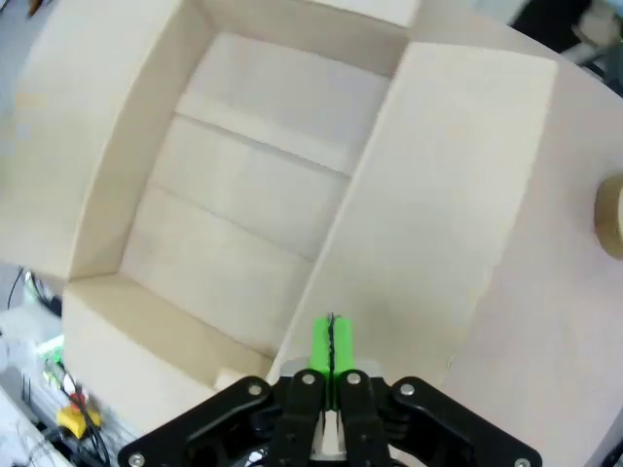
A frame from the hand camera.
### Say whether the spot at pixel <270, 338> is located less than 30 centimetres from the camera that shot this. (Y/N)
N

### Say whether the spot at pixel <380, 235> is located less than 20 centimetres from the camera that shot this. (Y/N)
N

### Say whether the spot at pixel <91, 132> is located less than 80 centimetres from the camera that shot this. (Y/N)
Y

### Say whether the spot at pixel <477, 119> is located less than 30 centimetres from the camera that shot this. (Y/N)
Y

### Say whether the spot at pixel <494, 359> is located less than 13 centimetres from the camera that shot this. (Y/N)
N

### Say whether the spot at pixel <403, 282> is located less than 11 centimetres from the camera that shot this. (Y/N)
N

